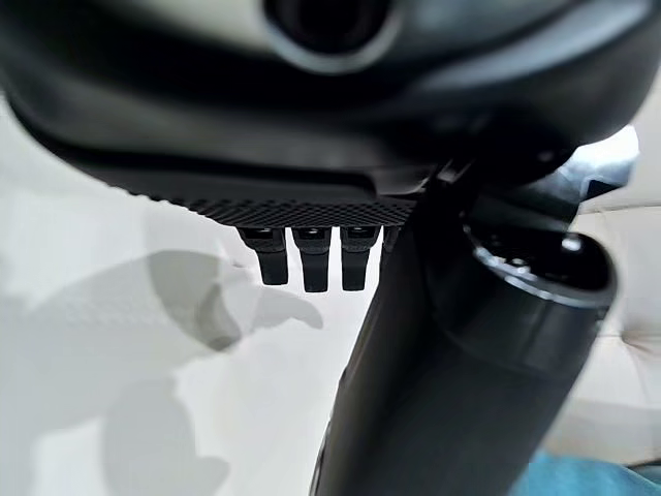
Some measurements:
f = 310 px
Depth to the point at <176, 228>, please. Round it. It's about 21 centimeters away.
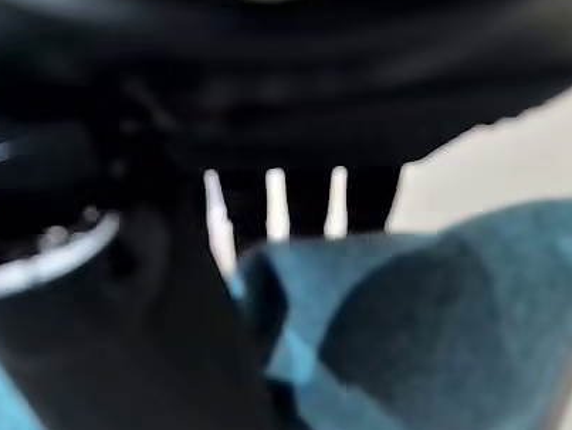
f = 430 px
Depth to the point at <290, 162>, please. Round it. It's about 7 centimeters away.
